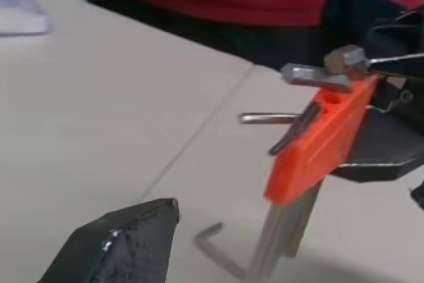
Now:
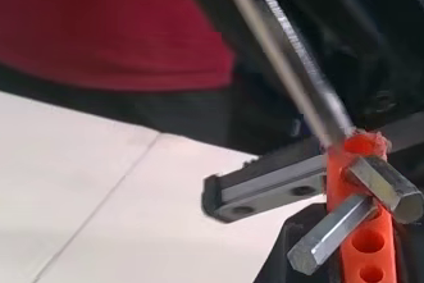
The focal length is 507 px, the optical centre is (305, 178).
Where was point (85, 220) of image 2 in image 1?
[196, 131]
